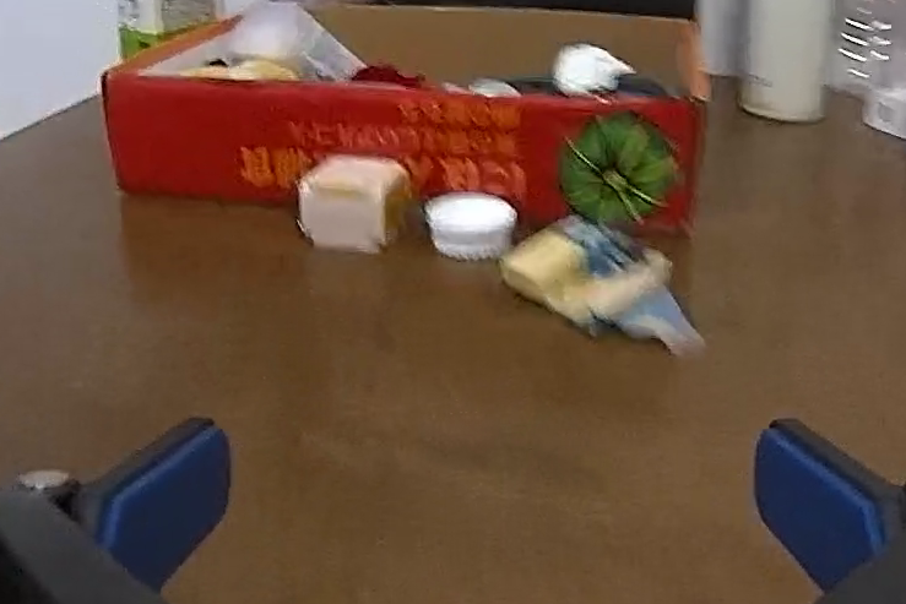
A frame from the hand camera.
In this image, is the pale cube-shaped packet near (351, 202) narrower than 0.1 metres? (yes/no)

yes

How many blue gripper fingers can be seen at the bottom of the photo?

Two fingers

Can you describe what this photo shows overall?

An open red box with orange lettering and a green round picture on its side sits on a brown surface, holding assorted items. In front of it are a pale cube-shaped object, a round white object and a crumpled yellowish and blue wrapper. Two blue gripper fingers reach in from the lower corners.

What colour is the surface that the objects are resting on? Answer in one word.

Brown

